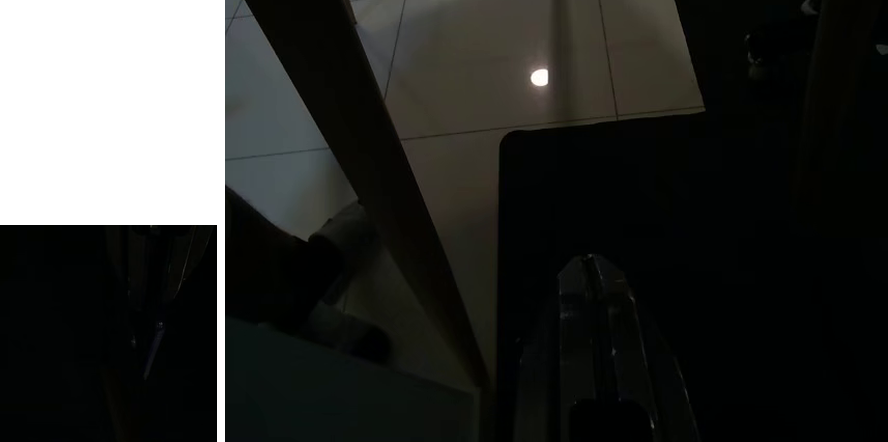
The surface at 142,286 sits 0.085 m from the camera.
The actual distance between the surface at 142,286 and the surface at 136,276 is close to 0.005 m.
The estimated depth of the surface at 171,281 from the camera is 0.080 m.
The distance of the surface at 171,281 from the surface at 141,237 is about 0.020 m.
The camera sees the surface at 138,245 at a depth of 0.074 m.
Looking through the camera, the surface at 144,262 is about 0.077 m away.
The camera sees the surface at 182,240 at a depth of 0.070 m.
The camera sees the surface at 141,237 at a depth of 0.071 m.
